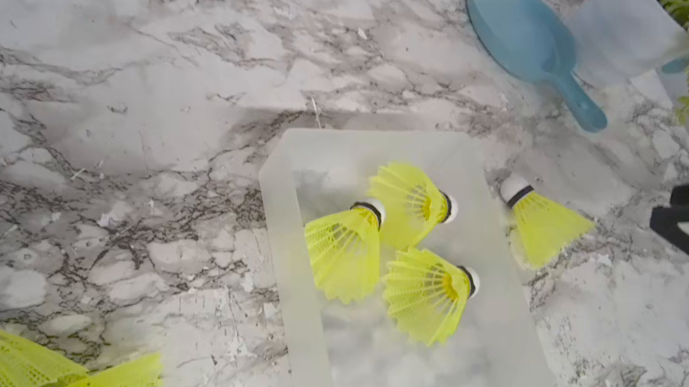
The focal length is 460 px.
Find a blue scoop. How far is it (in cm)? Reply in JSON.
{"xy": [525, 37], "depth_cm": 54.4}
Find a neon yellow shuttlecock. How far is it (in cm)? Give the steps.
Position in the image: (430, 287)
Edges: (406, 333), (441, 258)
Size in pixels = √((441 − 406)² + (333 − 258)²) = 83 px
True size ≈ 5.8 cm
Distance from the camera = focal length × true size / size in pixels = 460 × 5.8 / 83 = 32.1 cm
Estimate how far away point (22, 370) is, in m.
0.223
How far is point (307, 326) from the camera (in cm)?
28.3
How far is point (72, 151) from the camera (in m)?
0.304
